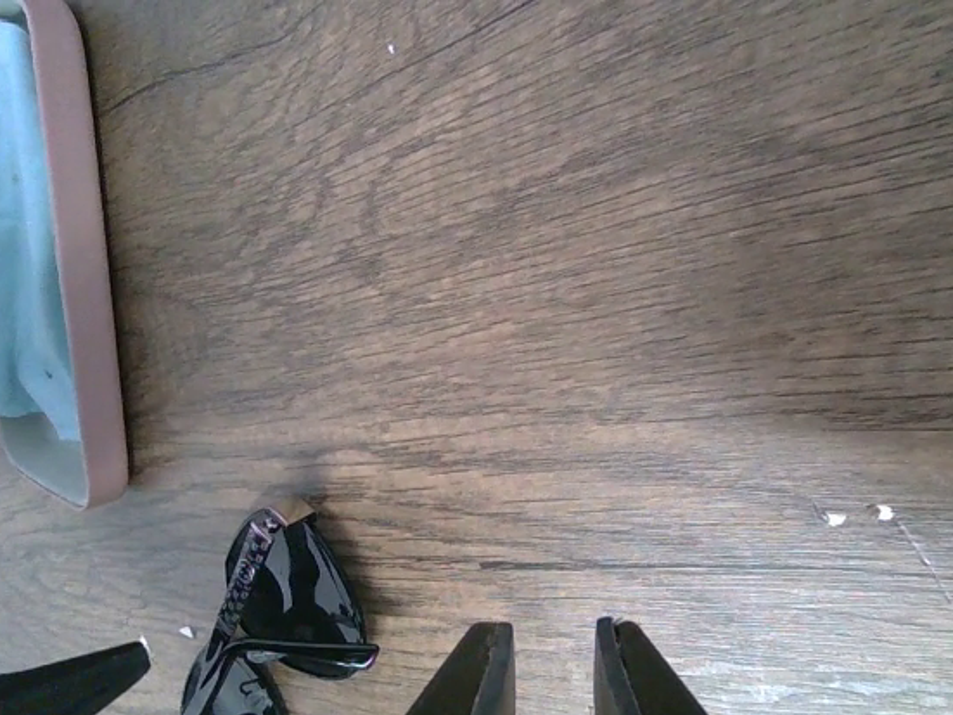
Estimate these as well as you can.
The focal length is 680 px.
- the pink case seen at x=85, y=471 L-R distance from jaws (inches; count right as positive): -6
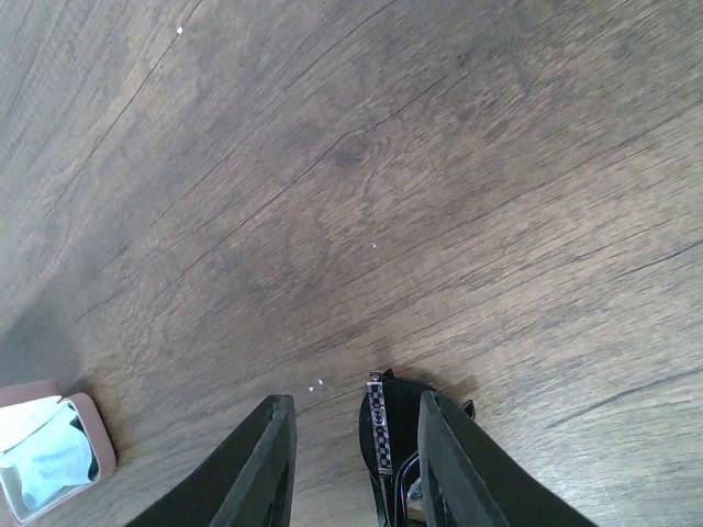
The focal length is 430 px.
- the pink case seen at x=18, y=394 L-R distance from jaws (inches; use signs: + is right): -9
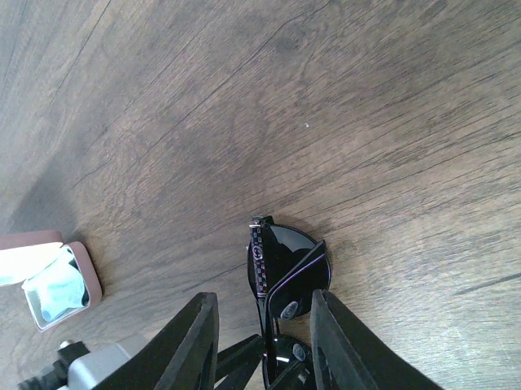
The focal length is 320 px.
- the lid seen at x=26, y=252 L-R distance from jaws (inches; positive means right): -9
